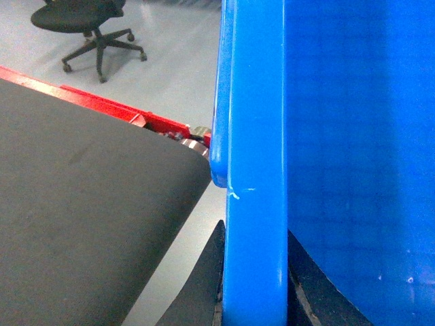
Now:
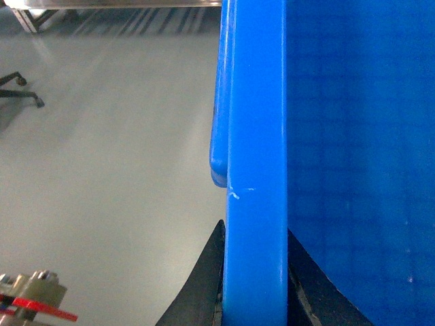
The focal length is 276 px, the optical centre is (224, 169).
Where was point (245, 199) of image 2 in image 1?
moved
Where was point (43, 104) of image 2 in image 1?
[145, 59]
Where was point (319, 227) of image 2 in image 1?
moved
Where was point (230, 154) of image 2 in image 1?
moved
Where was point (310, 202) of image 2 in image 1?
moved
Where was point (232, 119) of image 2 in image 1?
moved
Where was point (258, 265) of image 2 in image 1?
moved
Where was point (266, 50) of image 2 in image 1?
moved
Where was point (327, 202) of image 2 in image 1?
moved
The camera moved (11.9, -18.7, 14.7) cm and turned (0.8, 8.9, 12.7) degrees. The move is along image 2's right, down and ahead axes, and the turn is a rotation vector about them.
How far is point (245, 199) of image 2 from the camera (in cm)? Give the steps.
In image 1: it moved, so can't triangulate
Estimated depth ≈ 6.8 cm
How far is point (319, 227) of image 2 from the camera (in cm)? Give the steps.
In image 1: it moved, so can't triangulate
Estimated depth ≈ 21.3 cm
